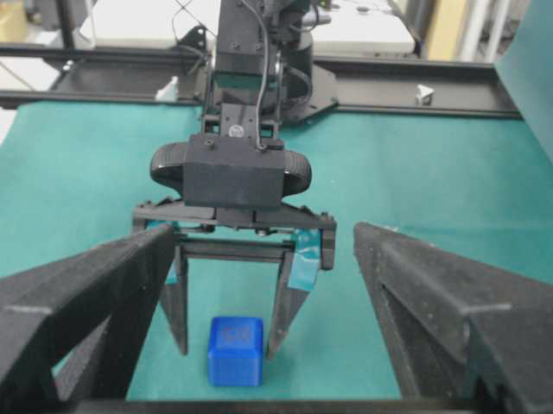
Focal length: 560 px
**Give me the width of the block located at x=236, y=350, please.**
About 4.0 centimetres.

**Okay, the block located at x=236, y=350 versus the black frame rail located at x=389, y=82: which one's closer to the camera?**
Closer: the block

